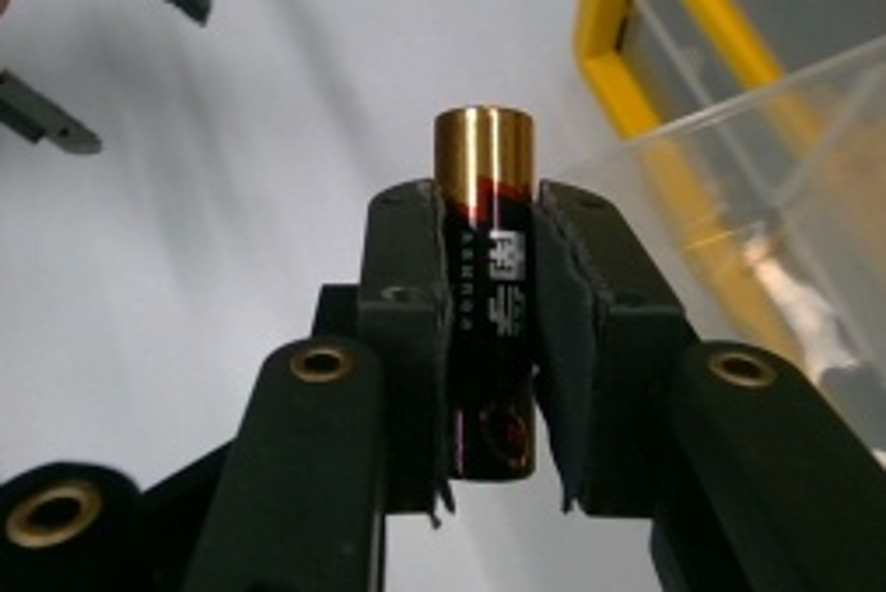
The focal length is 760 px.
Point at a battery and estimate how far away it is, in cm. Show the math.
Position in the image: (485, 134)
Opposite edges: (485, 106), (485, 478)
Apparent size = 478 - 106 = 372 px
Real size ≈ 5.1 cm
Distance from the camera = focal length · real size / apparent size = 760 · 5.1 / 372 = 10.4 cm
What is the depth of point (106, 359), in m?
0.344
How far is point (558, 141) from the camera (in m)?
0.375
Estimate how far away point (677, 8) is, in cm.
27.7
